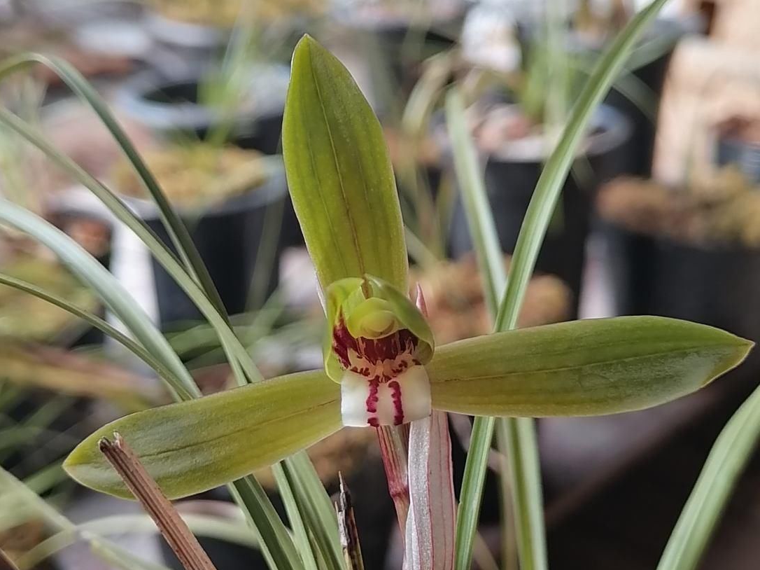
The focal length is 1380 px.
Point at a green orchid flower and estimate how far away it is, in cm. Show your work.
Position in the image: (389, 328)
Edge pixels: (77, 447), (744, 344)
Apparent span = sqrt((744 - 77)^2 + (447 - 344)^2) = 675 px
Real span ≈ 6.4 cm
Distance from the camera = focal length * real span / apparent span = 1380 * 6.4 / 675 = 13.1 cm
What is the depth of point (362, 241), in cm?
13.8
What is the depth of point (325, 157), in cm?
13.6
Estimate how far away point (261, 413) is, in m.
0.132
